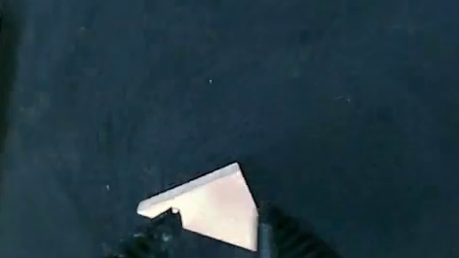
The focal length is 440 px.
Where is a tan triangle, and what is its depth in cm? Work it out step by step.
Position in the image: (210, 201)
Edges: (196, 232), (216, 170)
Apparent size = √((216 - 196)² + (232 - 170)²) = 65 px
True size ≈ 2.2 cm
Depth = focal length · true size / apparent size = 440 · 2.2 / 65 = 14.9 cm
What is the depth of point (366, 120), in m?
0.139
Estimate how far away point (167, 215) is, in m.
0.124
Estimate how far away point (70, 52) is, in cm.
12.8
